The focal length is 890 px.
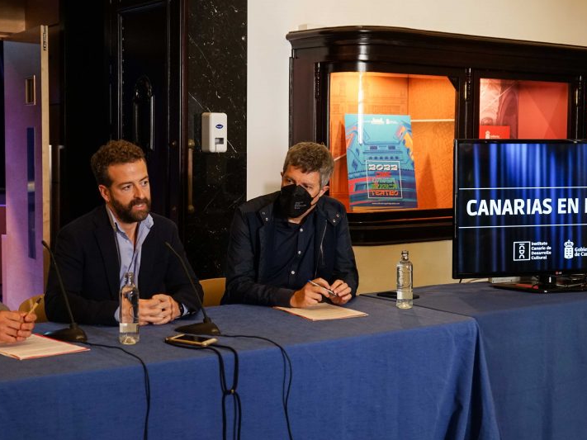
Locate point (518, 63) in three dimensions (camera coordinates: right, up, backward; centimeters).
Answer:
(165, 114, -662)

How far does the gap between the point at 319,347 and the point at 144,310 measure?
2.16 feet

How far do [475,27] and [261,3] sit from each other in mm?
1911

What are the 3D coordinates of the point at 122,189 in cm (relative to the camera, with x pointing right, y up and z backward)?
(-67, 12, -348)

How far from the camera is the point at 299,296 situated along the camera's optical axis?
3.63 meters

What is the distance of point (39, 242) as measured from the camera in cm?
663

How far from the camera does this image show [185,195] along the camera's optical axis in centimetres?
523

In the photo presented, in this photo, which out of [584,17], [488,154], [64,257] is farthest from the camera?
[584,17]

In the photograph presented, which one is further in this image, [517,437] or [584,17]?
[584,17]

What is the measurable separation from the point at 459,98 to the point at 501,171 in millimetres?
2265

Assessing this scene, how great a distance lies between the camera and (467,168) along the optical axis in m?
4.09

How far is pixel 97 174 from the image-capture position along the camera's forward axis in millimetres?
3534

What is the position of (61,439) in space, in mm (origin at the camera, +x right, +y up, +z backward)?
(-655, -620, -2496)

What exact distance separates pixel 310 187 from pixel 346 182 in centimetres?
208

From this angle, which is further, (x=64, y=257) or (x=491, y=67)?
(x=491, y=67)

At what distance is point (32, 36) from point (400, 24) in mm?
2605

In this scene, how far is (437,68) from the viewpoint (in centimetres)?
613

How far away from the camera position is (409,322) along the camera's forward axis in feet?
11.2

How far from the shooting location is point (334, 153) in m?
5.89

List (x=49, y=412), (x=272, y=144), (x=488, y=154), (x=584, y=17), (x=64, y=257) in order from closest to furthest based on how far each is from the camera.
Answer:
(x=49, y=412) < (x=64, y=257) < (x=488, y=154) < (x=272, y=144) < (x=584, y=17)

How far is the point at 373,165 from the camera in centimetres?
604

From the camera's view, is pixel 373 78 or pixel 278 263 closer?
pixel 278 263

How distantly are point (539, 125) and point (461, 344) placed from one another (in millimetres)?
4031
